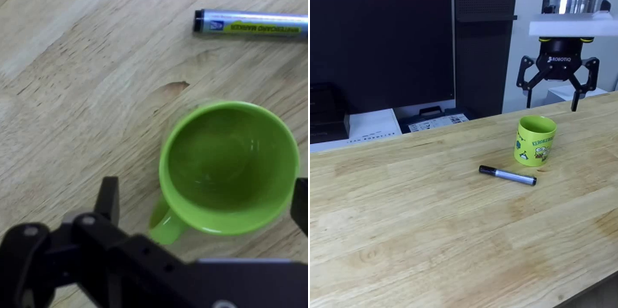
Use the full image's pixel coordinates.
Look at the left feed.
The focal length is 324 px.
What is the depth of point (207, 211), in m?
0.23
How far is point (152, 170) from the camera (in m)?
0.30
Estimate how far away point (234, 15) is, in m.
0.26
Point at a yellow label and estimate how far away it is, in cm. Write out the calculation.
Position in the image: (262, 28)
Edges: (225, 26), (301, 30)
Span in pixels = sqrt((301 - 225)**2 + (30 - 26)**2) = 76 px
Actual span ~ 6.0 cm
Distance = focal length * actual span / span in pixels = 324 * 6.0 / 76 = 25.6 cm
